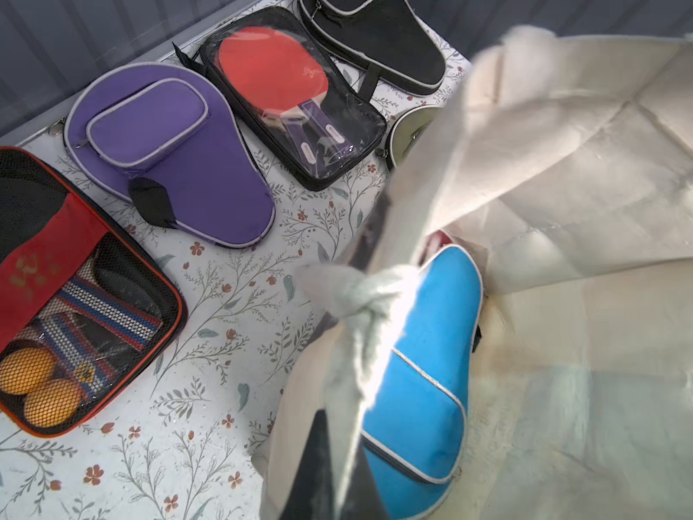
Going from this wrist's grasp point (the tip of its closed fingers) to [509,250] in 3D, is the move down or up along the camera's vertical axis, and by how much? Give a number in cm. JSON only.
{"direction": "up", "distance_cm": 5.9}

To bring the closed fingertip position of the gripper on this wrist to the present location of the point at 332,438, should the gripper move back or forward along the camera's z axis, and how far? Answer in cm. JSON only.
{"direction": "back", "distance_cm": 2.0}

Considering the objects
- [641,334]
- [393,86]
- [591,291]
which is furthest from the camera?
[393,86]

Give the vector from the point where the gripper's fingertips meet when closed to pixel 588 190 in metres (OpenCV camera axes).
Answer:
(0.154, -0.090, 0.093)

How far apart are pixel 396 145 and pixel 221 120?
0.842 ft

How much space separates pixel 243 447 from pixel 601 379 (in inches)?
13.50

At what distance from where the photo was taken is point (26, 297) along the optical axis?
10.53 inches

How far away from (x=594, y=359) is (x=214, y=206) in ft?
1.36

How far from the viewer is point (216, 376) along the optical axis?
32.6 centimetres

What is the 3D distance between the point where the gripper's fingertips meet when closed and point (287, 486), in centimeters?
4.4

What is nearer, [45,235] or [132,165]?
[45,235]

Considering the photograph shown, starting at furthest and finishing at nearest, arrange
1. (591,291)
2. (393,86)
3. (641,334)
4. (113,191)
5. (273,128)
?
1. (393,86)
2. (273,128)
3. (113,191)
4. (591,291)
5. (641,334)

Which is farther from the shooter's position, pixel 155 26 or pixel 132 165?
pixel 155 26

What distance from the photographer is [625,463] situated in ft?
0.72

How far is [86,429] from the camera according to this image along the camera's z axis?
0.28 m

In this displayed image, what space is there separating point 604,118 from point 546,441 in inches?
9.64

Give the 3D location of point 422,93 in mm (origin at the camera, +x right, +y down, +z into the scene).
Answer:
(129, -267, 507)

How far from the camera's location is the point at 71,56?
350 mm

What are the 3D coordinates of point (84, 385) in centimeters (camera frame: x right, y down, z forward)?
(-25.5, 11.4, 26.9)

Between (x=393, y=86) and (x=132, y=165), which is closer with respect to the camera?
(x=132, y=165)

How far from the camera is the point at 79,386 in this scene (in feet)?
0.88

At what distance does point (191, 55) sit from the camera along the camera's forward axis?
415mm

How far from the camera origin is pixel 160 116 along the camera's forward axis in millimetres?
362

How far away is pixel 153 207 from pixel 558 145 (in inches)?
15.07

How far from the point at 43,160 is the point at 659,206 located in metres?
0.58

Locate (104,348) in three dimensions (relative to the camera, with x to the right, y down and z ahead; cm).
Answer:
(-24.2, 8.2, 27.8)

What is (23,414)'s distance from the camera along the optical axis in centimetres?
25.0
